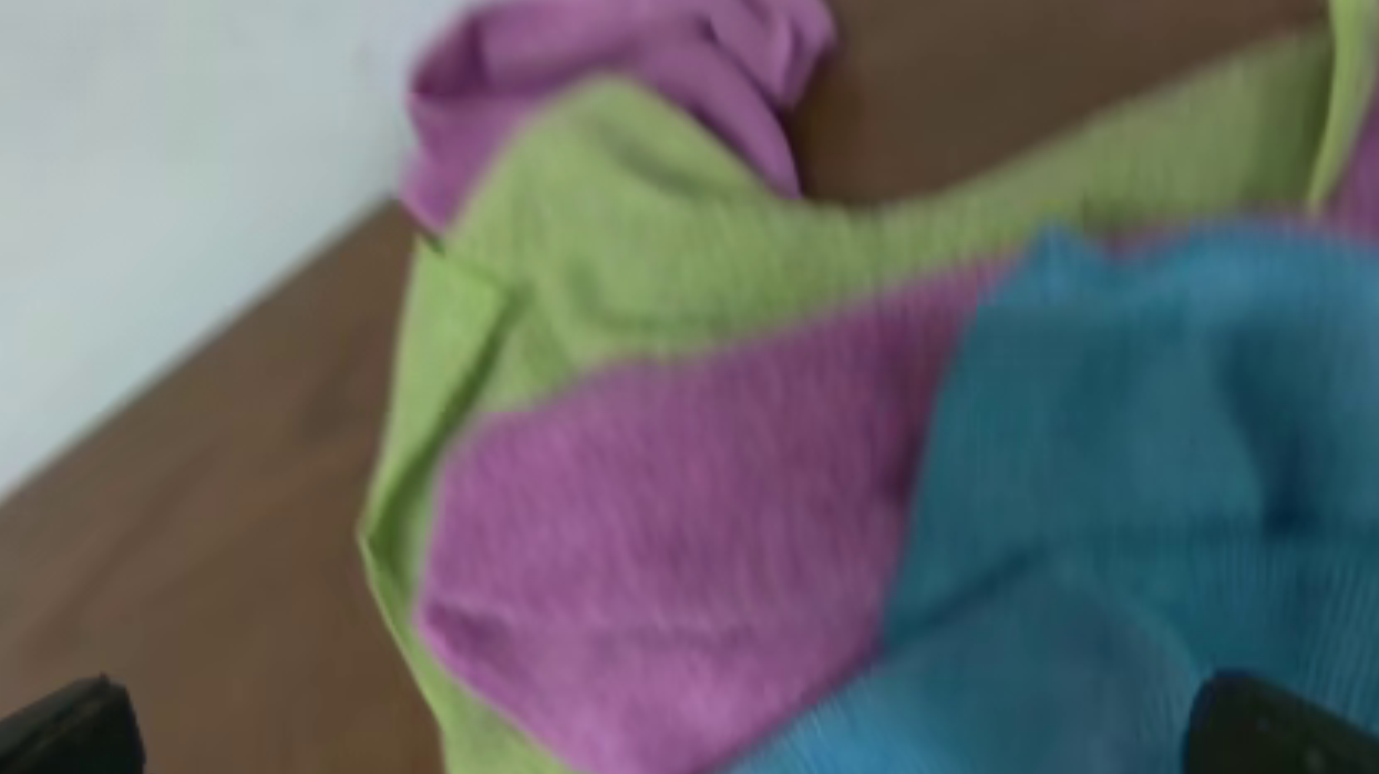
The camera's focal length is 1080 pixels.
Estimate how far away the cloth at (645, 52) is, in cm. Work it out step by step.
Real span ≈ 15.2 cm
Opposite edges: (414, 76), (830, 33)
Apparent span = √((830 - 414)² + (76 - 33)²) = 418 px
Depth = focal length × real span / apparent span = 1080 × 15.2 / 418 = 39.3 cm
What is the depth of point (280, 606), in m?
0.36
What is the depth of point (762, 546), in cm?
23.0
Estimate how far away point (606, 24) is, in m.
0.38
